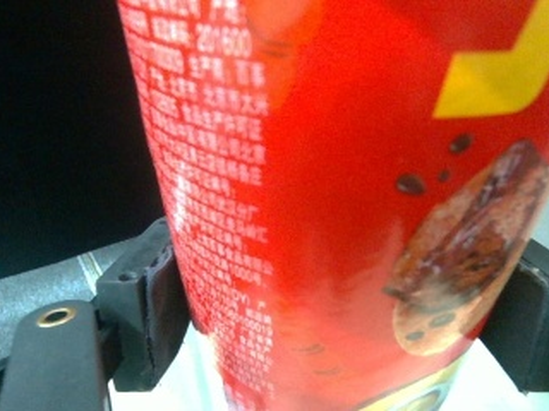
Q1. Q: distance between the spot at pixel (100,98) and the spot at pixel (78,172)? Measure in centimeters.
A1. Approximately 21.8cm

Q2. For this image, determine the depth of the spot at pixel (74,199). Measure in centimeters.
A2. Approximately 105.7cm

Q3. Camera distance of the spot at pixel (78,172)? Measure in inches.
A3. Approximately 40.0in

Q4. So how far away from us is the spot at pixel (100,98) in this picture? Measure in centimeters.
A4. Approximately 92.7cm

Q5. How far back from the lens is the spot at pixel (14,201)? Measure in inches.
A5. Approximately 38.9in

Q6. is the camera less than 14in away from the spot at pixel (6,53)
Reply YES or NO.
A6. NO

